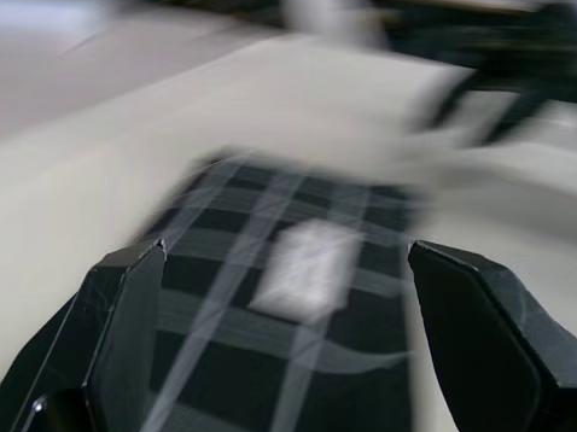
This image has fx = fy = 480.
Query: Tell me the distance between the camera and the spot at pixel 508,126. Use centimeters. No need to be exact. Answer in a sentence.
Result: From the viewpoint of this photo, the spot at pixel 508,126 is 31 centimeters away.
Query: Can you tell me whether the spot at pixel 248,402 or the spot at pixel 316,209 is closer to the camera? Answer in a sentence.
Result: Comparing the spot at pixel 248,402 and the spot at pixel 316,209, the smaller distance from the camera belongs to the spot at pixel 248,402.
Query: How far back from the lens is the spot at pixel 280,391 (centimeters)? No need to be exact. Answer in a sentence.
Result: The camera sees the spot at pixel 280,391 at a depth of 16 centimeters.
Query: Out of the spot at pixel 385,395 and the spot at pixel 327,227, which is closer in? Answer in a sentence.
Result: Of the spot at pixel 385,395 and the spot at pixel 327,227, nearest the camera position is the spot at pixel 385,395.
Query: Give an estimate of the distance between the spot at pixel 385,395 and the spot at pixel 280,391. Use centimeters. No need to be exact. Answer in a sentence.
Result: The distance separating the spot at pixel 385,395 and the spot at pixel 280,391 is roughly 4 centimeters.
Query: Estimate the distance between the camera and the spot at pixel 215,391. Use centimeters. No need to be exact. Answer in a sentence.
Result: The spot at pixel 215,391 appears at a camera distance of 16 centimeters.
